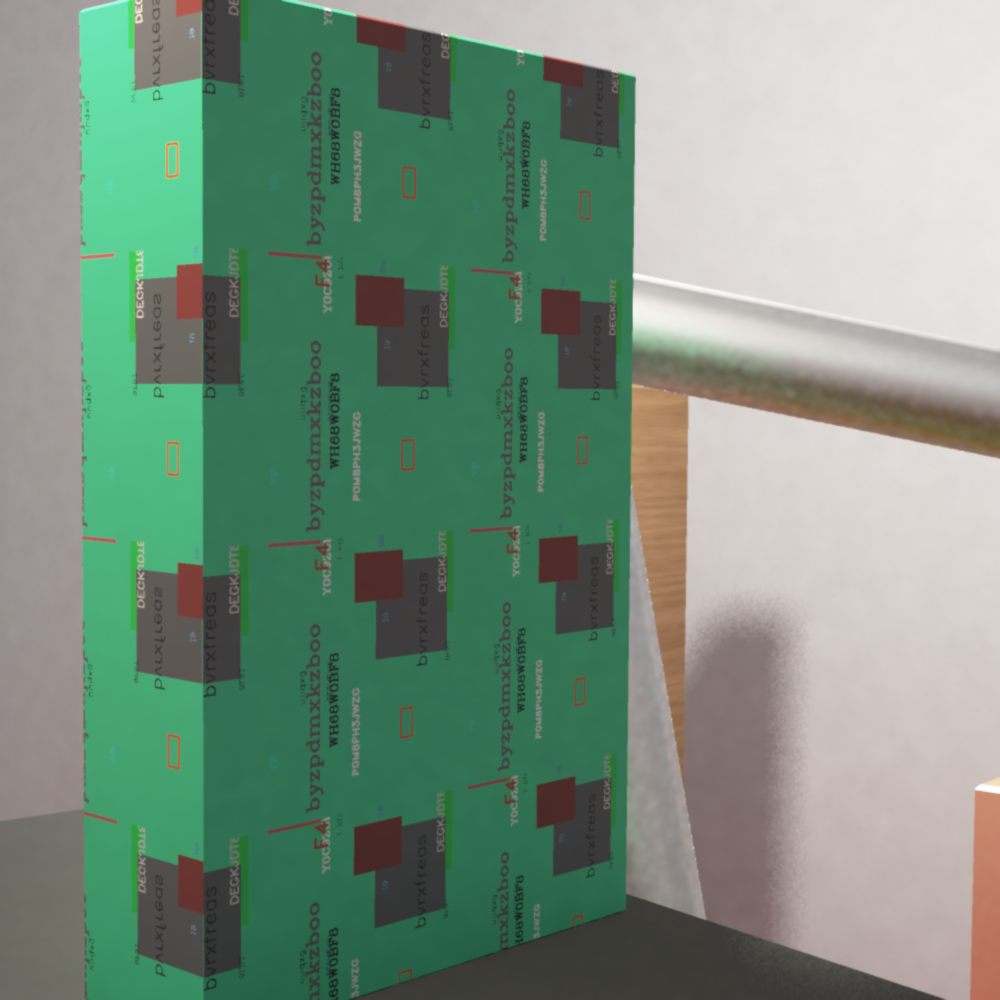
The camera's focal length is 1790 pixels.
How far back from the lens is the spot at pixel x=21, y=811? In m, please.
4.58 meters
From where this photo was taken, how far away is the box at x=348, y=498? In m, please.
0.53 meters
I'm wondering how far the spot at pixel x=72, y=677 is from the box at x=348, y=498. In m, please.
4.06 meters
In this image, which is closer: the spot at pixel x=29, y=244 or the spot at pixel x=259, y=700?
The spot at pixel x=259, y=700
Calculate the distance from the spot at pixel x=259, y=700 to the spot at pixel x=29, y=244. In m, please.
4.16 meters
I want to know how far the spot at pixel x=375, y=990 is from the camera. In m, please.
0.55 meters
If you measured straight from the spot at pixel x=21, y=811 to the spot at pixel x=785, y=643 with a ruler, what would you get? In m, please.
2.26 meters
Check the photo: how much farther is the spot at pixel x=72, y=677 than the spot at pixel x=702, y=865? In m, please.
1.07 meters
